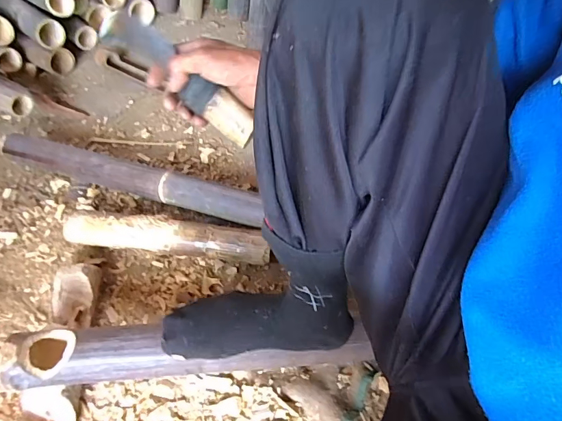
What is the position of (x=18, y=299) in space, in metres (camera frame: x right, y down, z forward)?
(-0.432, 0.146, 0.671)

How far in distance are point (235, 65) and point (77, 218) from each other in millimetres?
414

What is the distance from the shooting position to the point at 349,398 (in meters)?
0.57

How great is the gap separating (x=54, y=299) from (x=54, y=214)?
186 mm

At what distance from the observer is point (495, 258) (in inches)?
10.54

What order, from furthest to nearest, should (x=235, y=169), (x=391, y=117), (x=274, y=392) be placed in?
(x=235, y=169)
(x=274, y=392)
(x=391, y=117)

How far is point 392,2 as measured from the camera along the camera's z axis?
0.18 metres

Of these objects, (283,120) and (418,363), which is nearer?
(283,120)

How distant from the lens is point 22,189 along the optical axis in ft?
2.62

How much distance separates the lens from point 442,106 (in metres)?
0.21

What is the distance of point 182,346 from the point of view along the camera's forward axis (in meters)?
0.51

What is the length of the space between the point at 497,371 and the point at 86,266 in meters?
0.60

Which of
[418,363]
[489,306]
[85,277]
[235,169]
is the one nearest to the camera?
[489,306]

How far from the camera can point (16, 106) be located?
82.4 centimetres

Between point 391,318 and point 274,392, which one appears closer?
point 391,318

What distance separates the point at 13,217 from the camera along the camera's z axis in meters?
0.75

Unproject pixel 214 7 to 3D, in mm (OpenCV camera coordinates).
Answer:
(-191, -585, 1156)

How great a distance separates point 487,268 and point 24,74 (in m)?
1.08

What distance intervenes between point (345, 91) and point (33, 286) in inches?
26.63

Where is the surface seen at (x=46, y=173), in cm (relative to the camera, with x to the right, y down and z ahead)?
(-47.0, -7.4, 81.7)

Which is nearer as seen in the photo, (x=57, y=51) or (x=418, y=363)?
(x=418, y=363)

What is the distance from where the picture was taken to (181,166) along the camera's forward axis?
82.6cm

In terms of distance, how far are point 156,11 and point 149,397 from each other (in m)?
0.96
